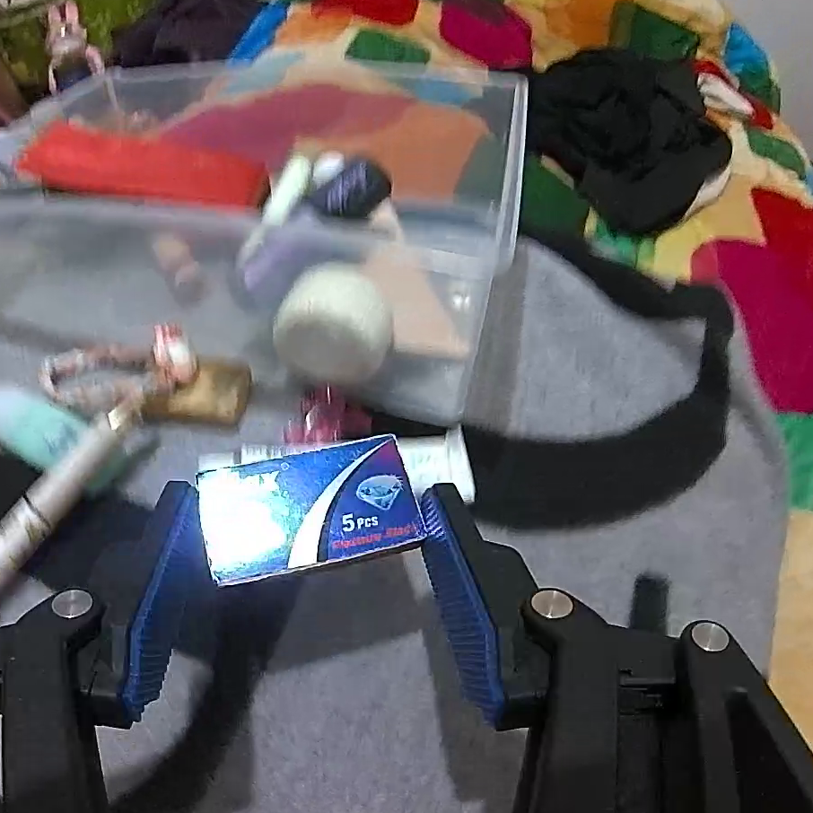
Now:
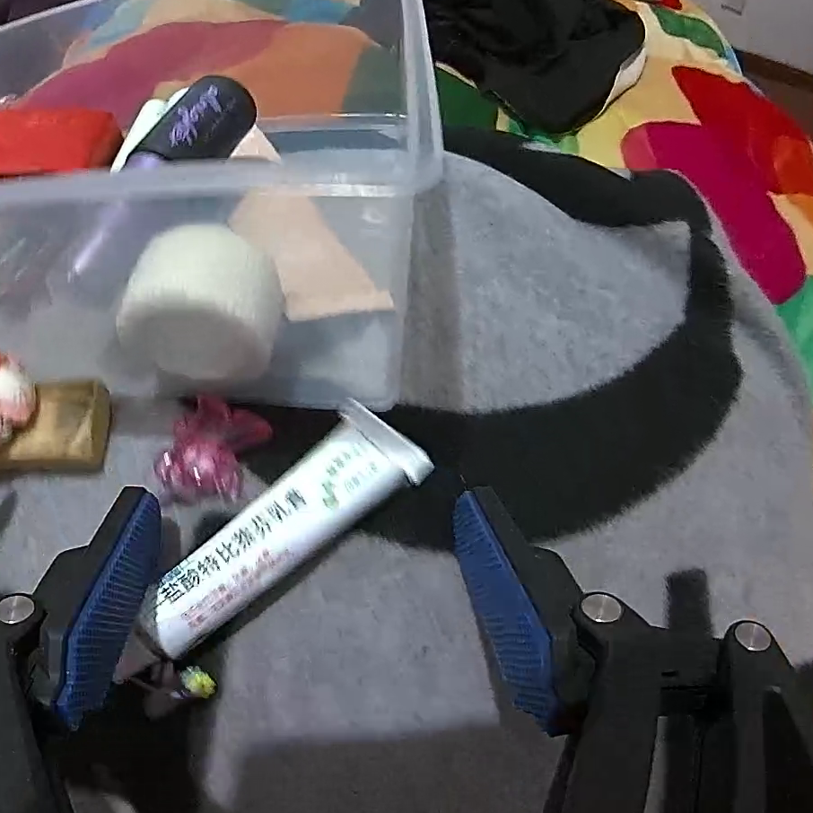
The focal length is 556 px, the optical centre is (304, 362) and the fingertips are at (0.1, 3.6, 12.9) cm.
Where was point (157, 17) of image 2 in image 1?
[300, 74]
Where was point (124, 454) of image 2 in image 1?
[255, 421]
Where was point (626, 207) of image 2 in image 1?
[661, 305]
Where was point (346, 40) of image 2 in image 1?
[466, 127]
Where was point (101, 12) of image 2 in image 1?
[248, 60]
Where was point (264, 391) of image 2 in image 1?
[366, 395]
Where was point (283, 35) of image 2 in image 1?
[411, 113]
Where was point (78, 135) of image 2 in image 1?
[240, 179]
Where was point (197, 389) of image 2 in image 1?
[317, 387]
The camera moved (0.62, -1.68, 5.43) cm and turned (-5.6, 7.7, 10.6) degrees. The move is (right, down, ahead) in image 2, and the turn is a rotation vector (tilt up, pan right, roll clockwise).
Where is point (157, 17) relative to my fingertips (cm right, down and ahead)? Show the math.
Same point in image 1: (300, 74)
Lens distortion: too large to triangulate
Depth ≈ 19.6 cm
Right of the camera ≈ -6.2 cm
Down from the camera ≈ -14.5 cm
From the fingertips = (right, down, depth) − fingertips = (-6.2, -14.5, 19.6) − (0.1, 3.6, 12.9) = (-6.3, -18.1, 6.7) cm
Would the fingertips close on that exact spot? no
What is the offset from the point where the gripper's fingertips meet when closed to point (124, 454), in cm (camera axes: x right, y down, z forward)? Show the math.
Same point in image 1: (255, 421)
Lens distortion: small
With the camera's turn undone = (255, 421) rotated by (5.6, -7.7, -10.6) degrees = (186, 382)
Shift in y = 382 − 454 = -72 px
Pixels from centre = 382 − 362 = 20 px
Depth = (focal length × move down − pixels from centre × move ahead) / shift = (556 × (-1.68) − 20 × 5.43) / (-72) = (-934.08 − 108.6) / (-72) = -1042.68 / (-72) = 14.5 cm
Right of the camera ≈ -4.9 cm
Down from the camera ≈ 2.5 cm
From the fingertips = (right, down, depth) − fingertips = (-4.9, 2.5, 14.5) − (0.1, 3.6, 12.9) = (-5.0, -1.1, 1.6) cm
Would the fingertips close on that exact spot? no
